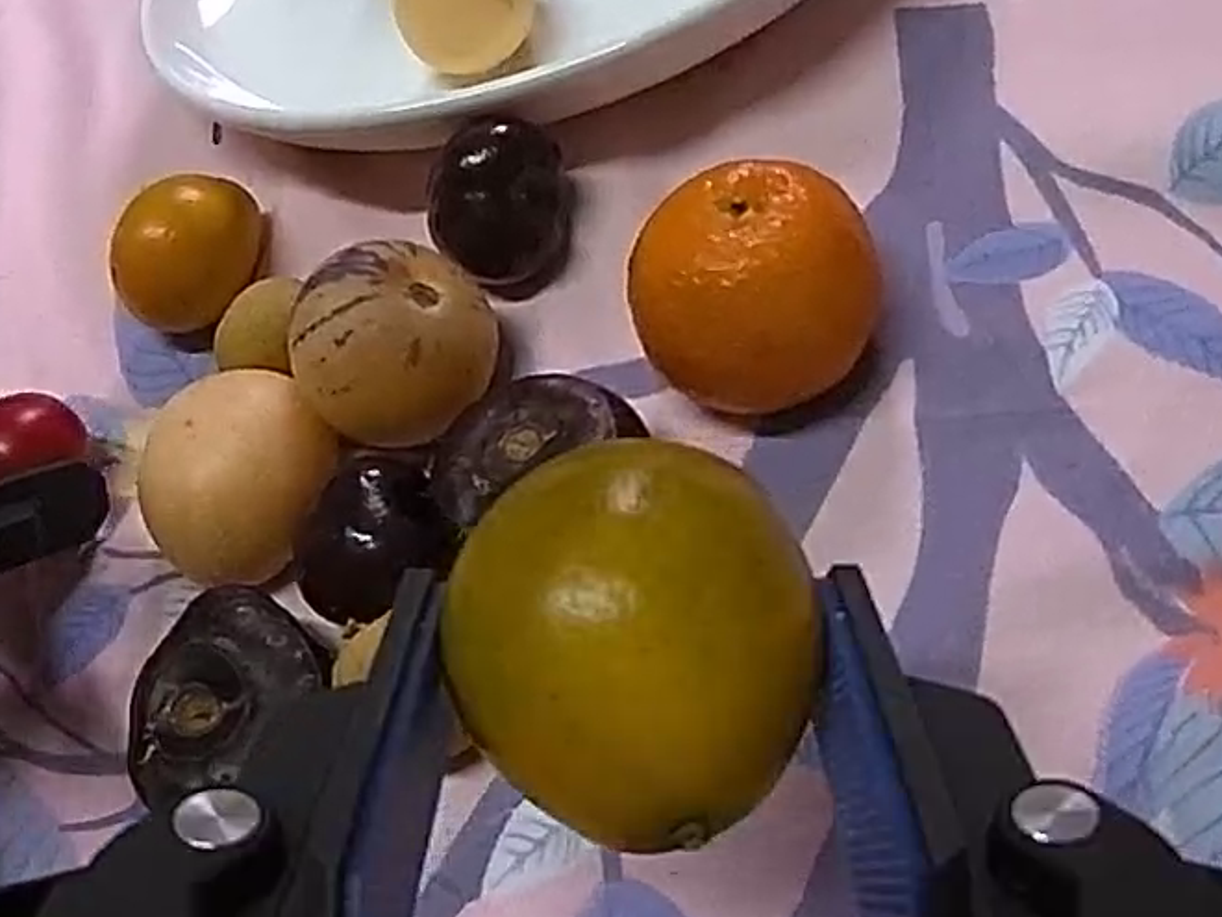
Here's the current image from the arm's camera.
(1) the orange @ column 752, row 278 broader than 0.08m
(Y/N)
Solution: N
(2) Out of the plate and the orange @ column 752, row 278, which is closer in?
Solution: the orange
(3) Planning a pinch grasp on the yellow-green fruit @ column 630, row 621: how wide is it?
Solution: 0.038m
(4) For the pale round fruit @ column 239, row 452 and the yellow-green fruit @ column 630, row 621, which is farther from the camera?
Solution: the pale round fruit
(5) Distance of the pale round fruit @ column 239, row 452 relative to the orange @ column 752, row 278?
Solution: 0.101m
